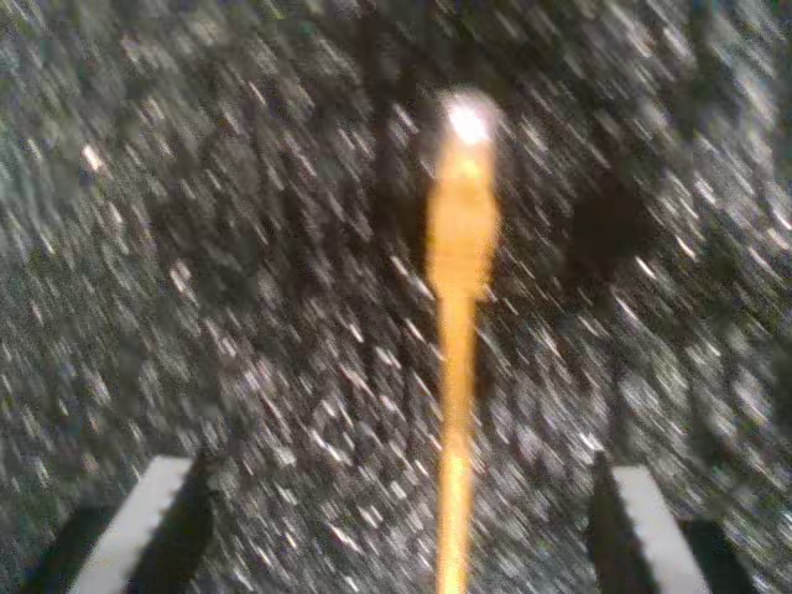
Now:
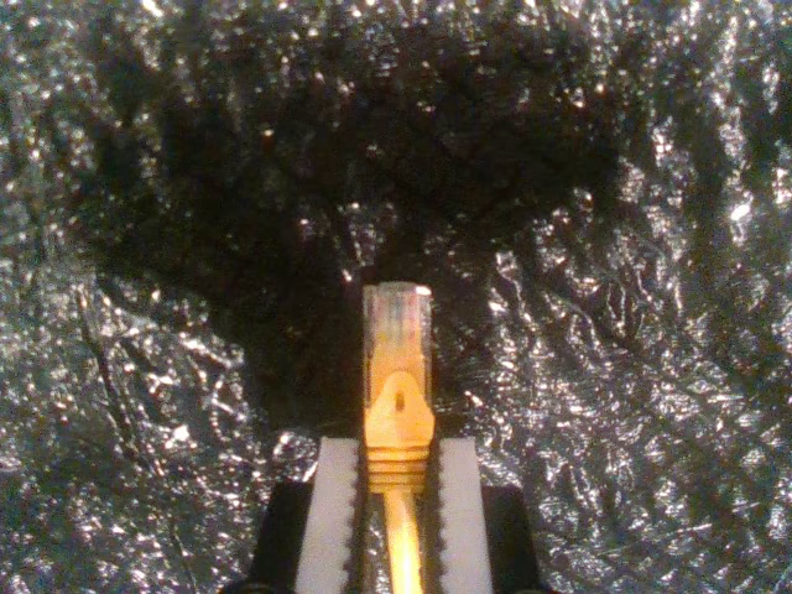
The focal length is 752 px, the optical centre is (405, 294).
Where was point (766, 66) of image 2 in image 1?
out of view
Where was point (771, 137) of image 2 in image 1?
out of view
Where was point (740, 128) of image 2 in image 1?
out of view
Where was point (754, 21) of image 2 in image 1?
out of view
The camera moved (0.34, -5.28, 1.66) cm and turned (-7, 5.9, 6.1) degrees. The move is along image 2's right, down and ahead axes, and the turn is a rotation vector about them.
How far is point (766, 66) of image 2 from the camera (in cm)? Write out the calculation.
Same point in image 1: out of view, so can't triangulate
Depth ≈ 12.1 cm
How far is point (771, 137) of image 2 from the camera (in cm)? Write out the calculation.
Same point in image 1: out of view, so can't triangulate
Depth ≈ 12.7 cm
